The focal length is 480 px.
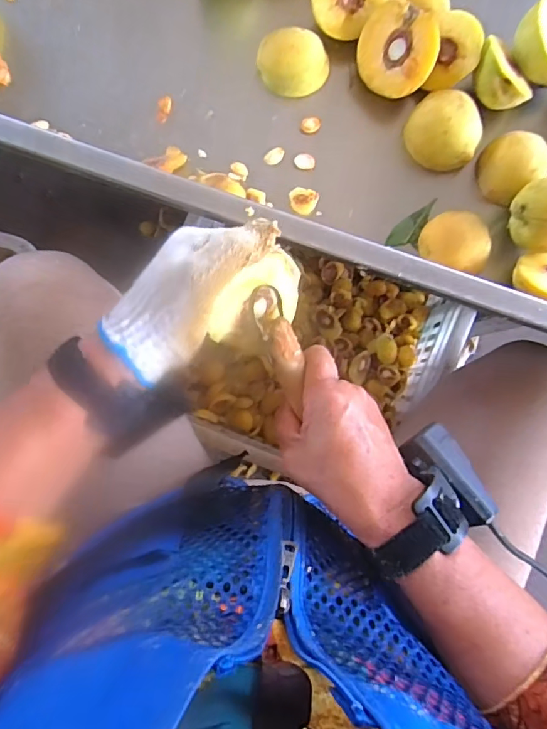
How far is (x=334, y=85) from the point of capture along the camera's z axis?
0.44m

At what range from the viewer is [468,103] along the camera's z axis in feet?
1.35

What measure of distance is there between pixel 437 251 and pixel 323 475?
242 millimetres

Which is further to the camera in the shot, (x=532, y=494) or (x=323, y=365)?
(x=532, y=494)

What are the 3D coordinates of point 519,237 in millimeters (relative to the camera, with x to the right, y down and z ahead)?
(212, -110, 416)

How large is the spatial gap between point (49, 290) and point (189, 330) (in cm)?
16.9

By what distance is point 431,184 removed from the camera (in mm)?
453

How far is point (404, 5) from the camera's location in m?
0.40

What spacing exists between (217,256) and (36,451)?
0.496 feet

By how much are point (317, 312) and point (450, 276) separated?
0.29 meters

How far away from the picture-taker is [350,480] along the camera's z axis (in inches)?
10.91

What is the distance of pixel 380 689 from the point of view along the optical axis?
0.19m

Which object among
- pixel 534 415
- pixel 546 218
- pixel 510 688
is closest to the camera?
pixel 510 688

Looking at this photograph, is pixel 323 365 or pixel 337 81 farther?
pixel 337 81

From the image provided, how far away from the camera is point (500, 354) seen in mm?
460

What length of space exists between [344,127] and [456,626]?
16.06 inches

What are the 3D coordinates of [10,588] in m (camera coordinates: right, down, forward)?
(-0.150, 0.128, 0.275)

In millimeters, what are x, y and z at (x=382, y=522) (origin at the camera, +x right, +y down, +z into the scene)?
(61, 89, 271)

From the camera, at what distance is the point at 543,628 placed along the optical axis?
274 millimetres

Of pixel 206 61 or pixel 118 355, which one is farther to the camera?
pixel 206 61

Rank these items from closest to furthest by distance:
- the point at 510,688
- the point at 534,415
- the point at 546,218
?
1. the point at 510,688
2. the point at 546,218
3. the point at 534,415

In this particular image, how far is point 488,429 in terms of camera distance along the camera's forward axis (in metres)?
0.45

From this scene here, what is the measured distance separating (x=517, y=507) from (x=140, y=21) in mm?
559
